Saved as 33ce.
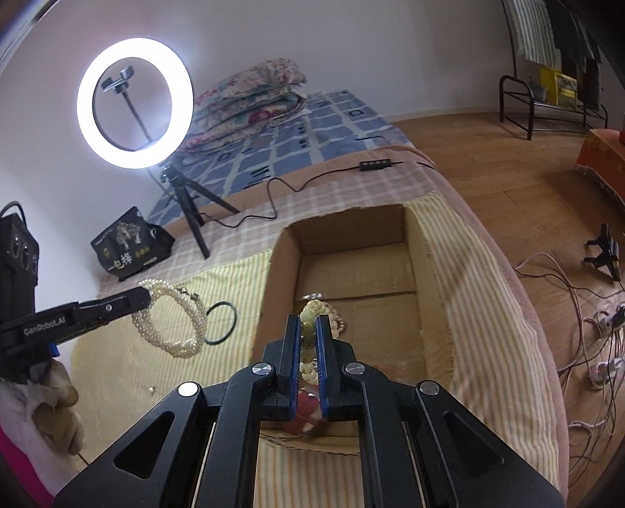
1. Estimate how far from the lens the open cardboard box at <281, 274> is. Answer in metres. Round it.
0.30 m.
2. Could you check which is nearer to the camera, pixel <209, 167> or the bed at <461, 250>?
The bed at <461, 250>.
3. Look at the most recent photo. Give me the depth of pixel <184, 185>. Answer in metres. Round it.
0.43 m.
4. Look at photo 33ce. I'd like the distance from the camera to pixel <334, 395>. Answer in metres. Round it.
0.07 m.
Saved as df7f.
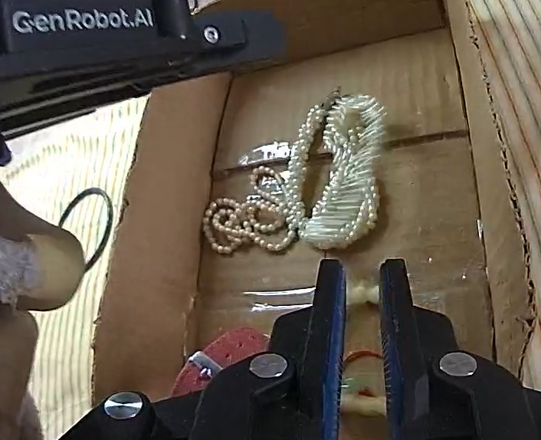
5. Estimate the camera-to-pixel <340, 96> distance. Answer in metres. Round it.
0.26 m.
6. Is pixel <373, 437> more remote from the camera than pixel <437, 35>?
No.
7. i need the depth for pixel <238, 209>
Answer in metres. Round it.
0.27 m.
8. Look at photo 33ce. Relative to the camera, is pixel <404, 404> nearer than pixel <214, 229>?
Yes.
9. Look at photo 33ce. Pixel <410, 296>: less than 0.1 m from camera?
No.
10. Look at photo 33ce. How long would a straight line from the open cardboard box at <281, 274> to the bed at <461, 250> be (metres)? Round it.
0.24 m.
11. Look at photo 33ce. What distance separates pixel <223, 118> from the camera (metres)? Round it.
0.95 m.
